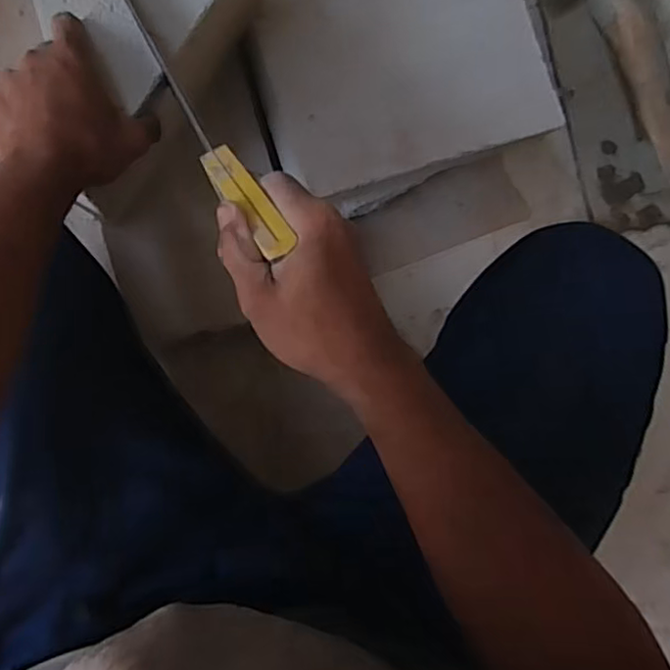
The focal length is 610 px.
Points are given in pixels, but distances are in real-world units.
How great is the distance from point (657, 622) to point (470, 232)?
552 mm

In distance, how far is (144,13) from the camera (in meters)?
0.439

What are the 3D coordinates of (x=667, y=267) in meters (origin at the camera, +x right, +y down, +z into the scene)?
(0.444, -0.097, 0.860)

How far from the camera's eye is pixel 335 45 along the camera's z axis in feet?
1.987

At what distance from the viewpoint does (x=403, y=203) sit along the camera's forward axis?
754 millimetres

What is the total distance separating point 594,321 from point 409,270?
31.0cm

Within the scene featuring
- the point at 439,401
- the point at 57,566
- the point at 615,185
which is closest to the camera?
the point at 439,401

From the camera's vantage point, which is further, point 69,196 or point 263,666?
point 69,196

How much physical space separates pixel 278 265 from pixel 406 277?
45.0 centimetres

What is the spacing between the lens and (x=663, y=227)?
2.771 ft

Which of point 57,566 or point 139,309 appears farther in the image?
point 139,309

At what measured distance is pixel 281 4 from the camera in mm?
610

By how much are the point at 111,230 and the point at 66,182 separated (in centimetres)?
25.6

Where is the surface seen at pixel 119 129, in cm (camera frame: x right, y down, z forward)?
(-15.7, -14.9, 41.6)

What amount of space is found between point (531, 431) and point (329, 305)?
23.8cm

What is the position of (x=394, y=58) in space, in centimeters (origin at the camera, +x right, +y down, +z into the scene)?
(6.2, -29.5, 62.4)

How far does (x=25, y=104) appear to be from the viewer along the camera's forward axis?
0.389m

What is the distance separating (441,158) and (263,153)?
0.193m

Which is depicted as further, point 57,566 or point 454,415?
point 57,566

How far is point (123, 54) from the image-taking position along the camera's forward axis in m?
0.440

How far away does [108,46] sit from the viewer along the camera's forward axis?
43.8 cm

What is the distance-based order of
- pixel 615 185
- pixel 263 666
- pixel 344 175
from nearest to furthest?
pixel 263 666
pixel 344 175
pixel 615 185

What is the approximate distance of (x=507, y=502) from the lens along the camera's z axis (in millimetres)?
362
